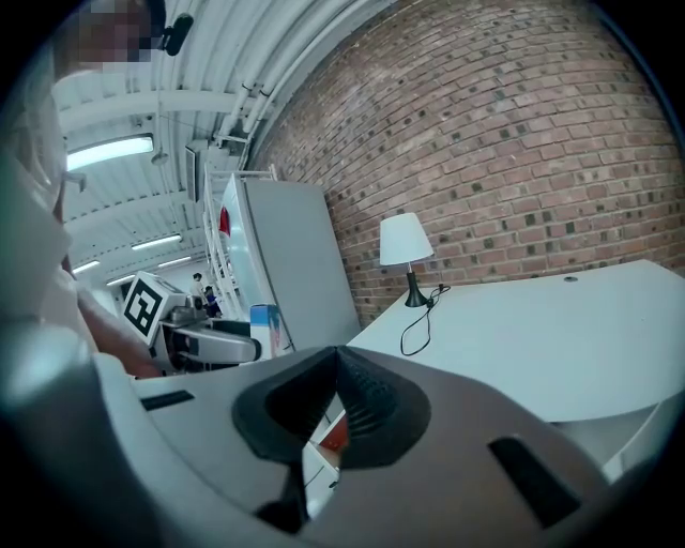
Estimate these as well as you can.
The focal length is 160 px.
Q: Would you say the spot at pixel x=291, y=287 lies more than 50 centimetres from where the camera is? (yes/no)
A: Yes.
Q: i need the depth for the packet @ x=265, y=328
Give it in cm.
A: Approx. 15.8 centimetres.
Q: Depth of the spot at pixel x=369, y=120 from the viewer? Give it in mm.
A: Approx. 715 millimetres.
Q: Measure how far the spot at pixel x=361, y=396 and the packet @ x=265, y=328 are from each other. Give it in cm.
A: Approx. 12.2 centimetres.
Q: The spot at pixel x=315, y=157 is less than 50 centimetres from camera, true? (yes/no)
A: No.
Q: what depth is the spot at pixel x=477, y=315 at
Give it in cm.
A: Approx. 40.0 centimetres.
